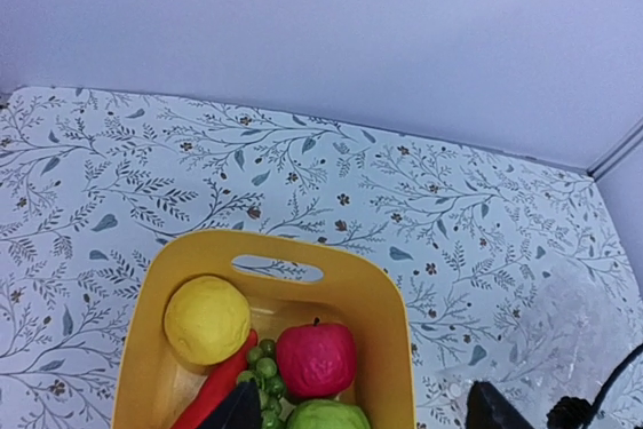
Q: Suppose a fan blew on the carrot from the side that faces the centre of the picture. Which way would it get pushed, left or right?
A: left
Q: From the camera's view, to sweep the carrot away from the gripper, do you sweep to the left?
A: yes
